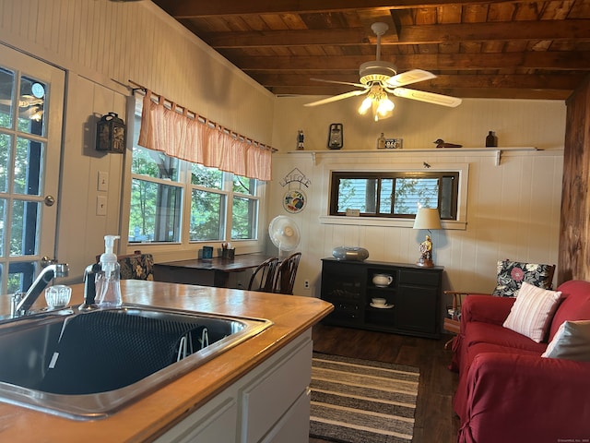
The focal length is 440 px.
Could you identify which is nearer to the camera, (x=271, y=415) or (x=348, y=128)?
(x=271, y=415)

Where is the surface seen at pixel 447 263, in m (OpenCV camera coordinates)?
(1.73, 0.48, 5.02)

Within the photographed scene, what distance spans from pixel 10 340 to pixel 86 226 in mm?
1977

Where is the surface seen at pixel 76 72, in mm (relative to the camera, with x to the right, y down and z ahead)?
(-1406, -956, 2844)

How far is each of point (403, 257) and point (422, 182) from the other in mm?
913

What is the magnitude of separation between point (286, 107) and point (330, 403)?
4.01 m

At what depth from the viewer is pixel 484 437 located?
199cm

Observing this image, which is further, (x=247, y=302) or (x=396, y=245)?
(x=396, y=245)

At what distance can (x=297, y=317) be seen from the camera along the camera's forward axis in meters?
1.47

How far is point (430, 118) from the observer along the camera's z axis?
5176 mm

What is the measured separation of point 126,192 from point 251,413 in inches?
104

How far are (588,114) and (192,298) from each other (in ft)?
12.6

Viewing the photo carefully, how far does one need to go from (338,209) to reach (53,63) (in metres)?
3.62

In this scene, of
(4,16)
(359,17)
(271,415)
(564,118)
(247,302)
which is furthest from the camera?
(564,118)

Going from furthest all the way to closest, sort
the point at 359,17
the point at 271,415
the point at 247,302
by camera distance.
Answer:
the point at 359,17 → the point at 247,302 → the point at 271,415

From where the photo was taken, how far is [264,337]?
3.97 feet

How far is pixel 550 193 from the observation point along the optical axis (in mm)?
4723

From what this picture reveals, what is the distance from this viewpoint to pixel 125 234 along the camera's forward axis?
11.0ft

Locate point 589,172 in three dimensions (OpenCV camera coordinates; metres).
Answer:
(2.41, -0.40, 3.62)

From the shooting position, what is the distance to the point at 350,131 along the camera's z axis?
5523 millimetres

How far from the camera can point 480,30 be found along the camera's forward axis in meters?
3.55

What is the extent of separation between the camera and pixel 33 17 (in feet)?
8.32

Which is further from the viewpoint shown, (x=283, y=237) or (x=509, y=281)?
(x=283, y=237)
